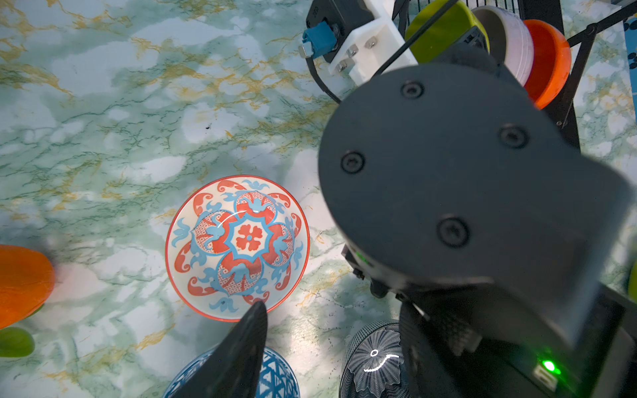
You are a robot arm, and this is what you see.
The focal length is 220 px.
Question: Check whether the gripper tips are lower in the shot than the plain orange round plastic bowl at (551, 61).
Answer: Yes

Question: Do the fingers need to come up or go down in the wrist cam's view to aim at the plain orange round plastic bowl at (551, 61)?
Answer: Up

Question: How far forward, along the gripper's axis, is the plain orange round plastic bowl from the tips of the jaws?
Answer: 8.2 inches

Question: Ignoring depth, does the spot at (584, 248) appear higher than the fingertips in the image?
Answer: Yes

